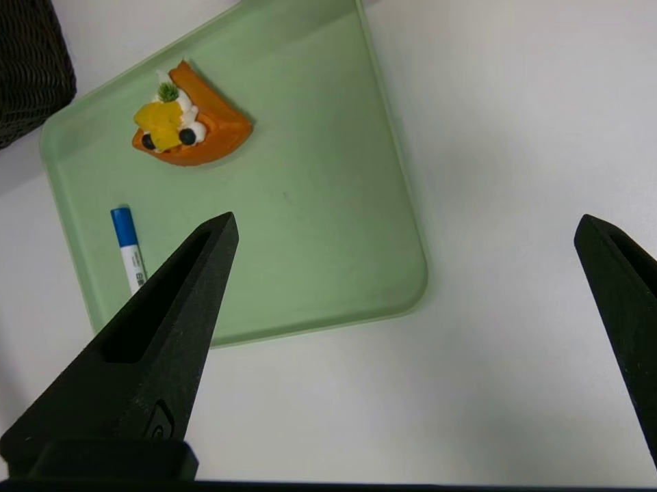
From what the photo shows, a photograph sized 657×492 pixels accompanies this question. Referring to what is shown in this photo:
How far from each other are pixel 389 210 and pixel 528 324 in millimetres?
129

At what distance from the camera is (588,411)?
0.284m

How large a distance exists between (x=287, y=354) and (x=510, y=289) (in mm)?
200

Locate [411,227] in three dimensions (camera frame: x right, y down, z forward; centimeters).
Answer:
(6.2, -1.3, 32.6)

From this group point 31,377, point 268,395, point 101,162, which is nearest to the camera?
point 268,395

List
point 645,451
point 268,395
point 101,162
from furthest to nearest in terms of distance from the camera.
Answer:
point 101,162
point 268,395
point 645,451

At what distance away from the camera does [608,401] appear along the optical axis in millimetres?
277

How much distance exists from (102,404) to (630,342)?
97 mm

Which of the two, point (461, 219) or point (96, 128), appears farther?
point (96, 128)

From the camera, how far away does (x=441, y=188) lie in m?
0.313

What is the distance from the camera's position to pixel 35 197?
0.536 m

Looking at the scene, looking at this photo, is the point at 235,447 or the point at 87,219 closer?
the point at 235,447

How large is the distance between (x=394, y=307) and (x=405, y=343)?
3.0cm

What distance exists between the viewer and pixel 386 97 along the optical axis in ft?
1.051

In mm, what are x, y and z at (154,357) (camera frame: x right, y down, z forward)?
(-29, 19, 76)

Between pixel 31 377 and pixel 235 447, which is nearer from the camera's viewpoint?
pixel 235 447

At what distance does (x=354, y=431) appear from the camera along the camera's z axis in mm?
374

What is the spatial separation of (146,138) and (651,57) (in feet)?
1.171

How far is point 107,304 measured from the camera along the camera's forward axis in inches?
19.55

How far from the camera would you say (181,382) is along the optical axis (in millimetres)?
86

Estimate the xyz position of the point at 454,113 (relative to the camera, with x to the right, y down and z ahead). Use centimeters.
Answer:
(8.8, -9.3, 30.3)

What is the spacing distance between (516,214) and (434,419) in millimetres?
170

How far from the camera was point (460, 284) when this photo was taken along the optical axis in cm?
31.6
